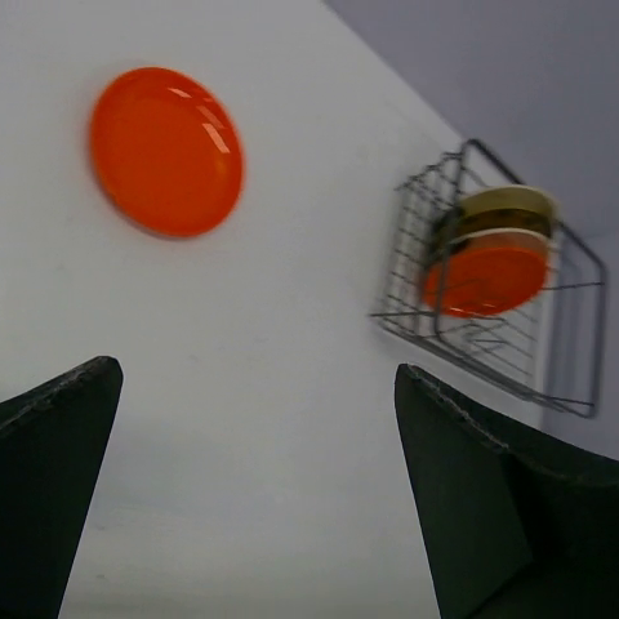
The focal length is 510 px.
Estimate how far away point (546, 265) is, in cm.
59.9
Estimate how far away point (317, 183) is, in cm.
57.8
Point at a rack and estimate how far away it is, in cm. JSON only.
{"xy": [539, 351], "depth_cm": 86.7}
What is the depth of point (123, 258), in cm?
43.4
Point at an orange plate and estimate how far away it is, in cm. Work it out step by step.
Position in the image: (167, 155)
Edges: (104, 91), (227, 214)
Span in the image = sqrt((227 - 104)^2 + (214 - 91)^2) = 174 px
Actual span ≈ 14.9 cm
Distance = focal length * actual span / span in the image = 510 * 14.9 / 174 = 43.7 cm
